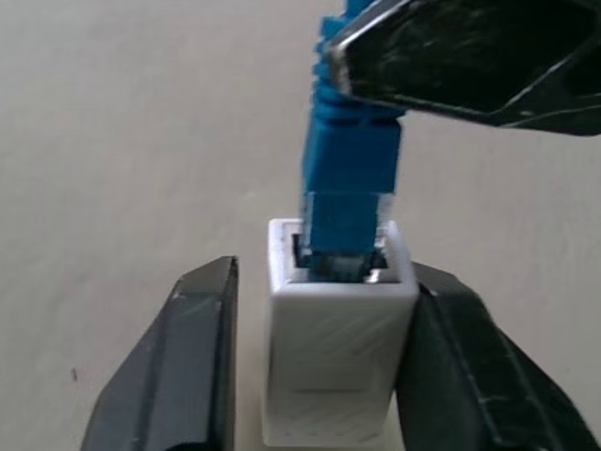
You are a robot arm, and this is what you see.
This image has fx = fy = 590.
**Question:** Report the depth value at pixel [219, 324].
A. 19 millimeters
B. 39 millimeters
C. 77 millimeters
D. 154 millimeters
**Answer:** C

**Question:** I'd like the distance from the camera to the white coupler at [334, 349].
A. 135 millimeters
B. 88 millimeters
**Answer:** B

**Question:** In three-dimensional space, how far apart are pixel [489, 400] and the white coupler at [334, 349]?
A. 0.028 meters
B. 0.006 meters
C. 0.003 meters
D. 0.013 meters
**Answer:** A

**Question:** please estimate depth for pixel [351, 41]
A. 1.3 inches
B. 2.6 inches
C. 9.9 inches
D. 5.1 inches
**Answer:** B

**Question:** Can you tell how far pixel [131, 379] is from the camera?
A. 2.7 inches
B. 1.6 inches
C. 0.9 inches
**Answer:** A

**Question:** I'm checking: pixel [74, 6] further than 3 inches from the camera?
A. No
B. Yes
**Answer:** B

